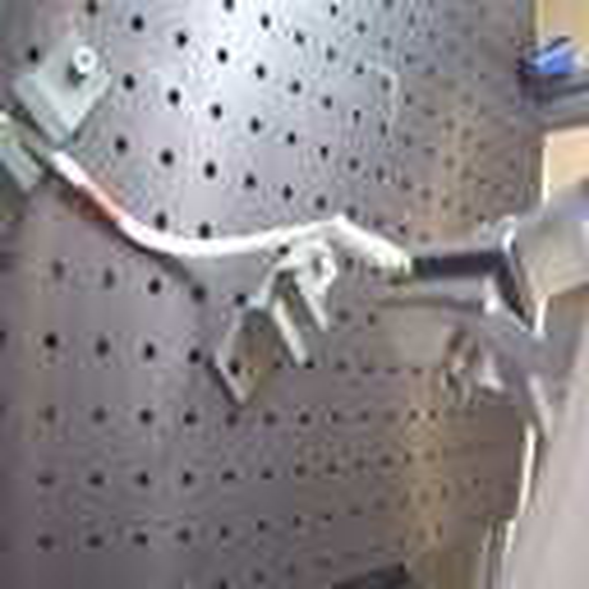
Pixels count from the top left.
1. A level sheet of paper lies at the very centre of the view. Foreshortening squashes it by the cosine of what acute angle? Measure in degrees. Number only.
35
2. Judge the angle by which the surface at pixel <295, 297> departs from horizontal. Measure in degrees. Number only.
88
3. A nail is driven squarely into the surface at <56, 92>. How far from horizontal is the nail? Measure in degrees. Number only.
89
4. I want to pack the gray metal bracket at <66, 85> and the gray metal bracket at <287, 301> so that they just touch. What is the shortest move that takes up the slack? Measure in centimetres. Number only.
10.4
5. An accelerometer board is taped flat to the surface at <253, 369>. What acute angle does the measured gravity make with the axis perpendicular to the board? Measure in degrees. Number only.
2
